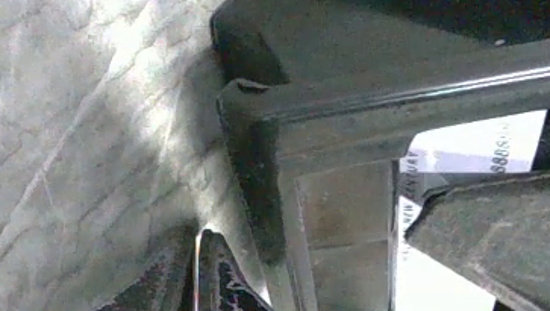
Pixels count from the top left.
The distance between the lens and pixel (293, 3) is 13 cm.
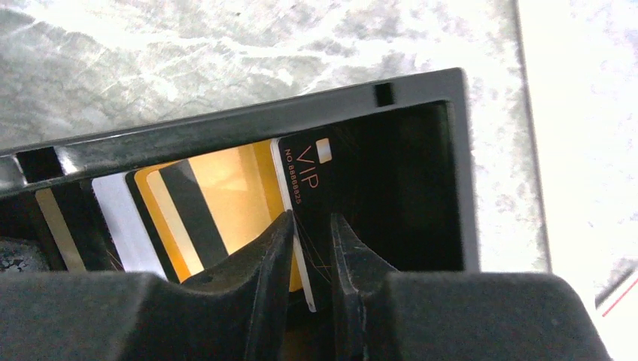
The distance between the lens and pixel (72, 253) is 13 cm.
